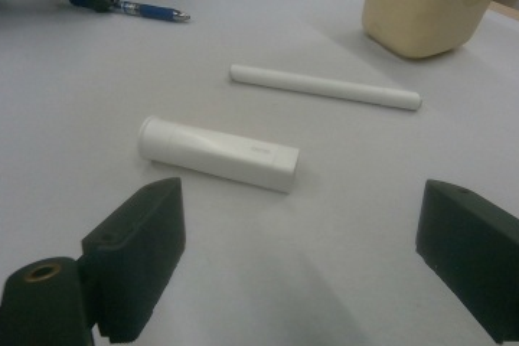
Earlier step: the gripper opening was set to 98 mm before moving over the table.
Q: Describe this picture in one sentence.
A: A gripper's two dark jaws reach over a pale table holding a few small items, some of them white, with more near the far edge.
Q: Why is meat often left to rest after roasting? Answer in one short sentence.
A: Resting helps the meat keep its juices when it is cut.
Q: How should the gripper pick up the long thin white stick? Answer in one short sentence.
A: Grip it gently across its middle so that it stays balanced and doesn't roll.
Q: What length does the short white tube at x=219, y=153 have (cm)? Just the number.
A: 9
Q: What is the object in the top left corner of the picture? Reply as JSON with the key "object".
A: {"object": "blue pen"}
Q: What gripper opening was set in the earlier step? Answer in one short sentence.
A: The gripper opening was set to 98 mm.
